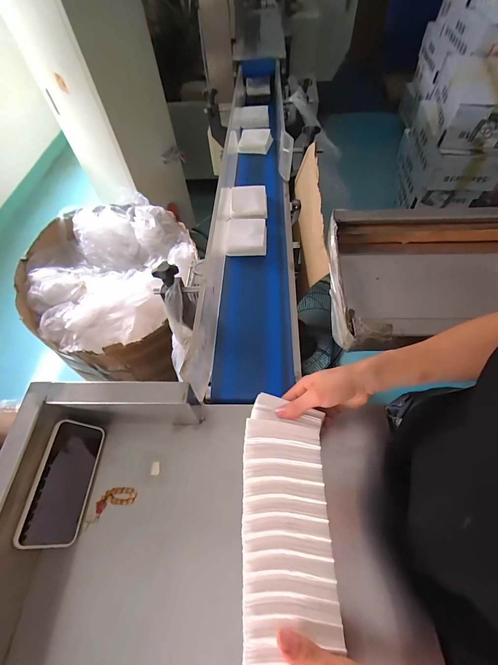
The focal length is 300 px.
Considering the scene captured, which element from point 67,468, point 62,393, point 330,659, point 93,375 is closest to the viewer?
point 330,659

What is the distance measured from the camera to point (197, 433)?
483mm

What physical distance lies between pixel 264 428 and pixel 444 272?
1117 mm

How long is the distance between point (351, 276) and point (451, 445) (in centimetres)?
95.0

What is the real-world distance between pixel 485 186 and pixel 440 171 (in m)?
0.249

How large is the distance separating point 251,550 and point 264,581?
0.028 metres

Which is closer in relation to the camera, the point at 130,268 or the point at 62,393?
the point at 62,393

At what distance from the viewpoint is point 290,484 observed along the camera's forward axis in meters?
0.348

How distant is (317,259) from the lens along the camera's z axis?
633 mm

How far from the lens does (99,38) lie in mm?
1119

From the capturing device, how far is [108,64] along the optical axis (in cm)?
118.1

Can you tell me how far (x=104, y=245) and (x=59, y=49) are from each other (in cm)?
85.1

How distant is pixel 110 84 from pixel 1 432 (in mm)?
1366

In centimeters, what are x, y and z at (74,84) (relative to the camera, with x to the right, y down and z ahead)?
(-75.7, -107.6, 128.1)

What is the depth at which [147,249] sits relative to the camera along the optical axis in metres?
1.127

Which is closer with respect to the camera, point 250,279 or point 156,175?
point 250,279

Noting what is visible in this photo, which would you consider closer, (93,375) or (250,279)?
(250,279)

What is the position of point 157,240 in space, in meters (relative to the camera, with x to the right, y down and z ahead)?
(-0.339, -0.341, 1.091)

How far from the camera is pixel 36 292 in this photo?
3.221 ft

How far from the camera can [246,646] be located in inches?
10.85

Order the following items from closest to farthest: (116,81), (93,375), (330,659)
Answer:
(330,659), (93,375), (116,81)

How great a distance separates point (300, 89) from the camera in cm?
88.6

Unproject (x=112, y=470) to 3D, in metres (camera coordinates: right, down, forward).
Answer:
(-0.204, 0.207, 0.442)
